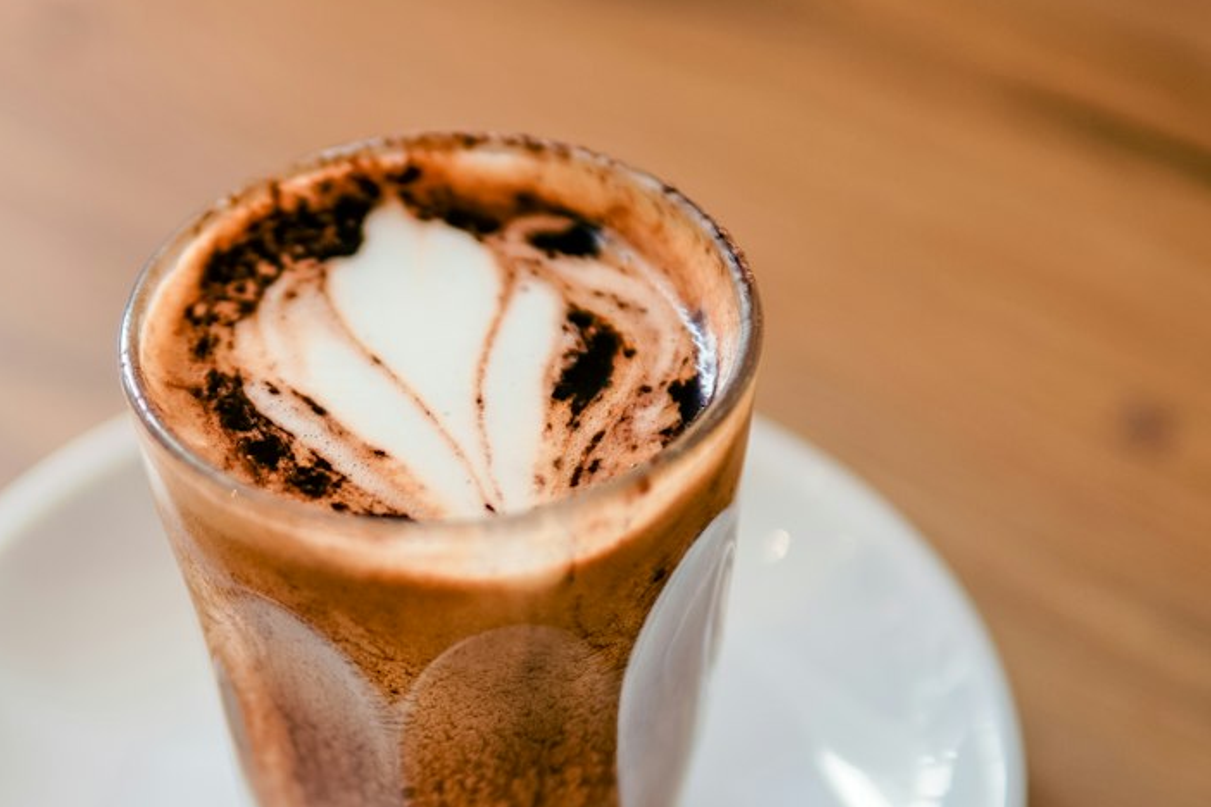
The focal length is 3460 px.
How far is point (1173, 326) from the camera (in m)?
0.511
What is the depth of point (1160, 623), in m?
0.470
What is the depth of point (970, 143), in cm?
54.3
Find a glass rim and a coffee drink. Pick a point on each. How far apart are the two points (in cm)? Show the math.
Glass rim: pixel (451, 521), depth ~ 39.1 cm
Coffee drink: pixel (456, 523), depth ~ 38.5 cm
Gap in the image plane ~ 0.1 cm
Depth gap = 39.1 - 38.5 = 0.6 cm
Straight-line distance = sqrt(gap in the image plane**2 + depth gap**2) = sqrt(0.1**2 + 0.6**2) = 0.6 cm
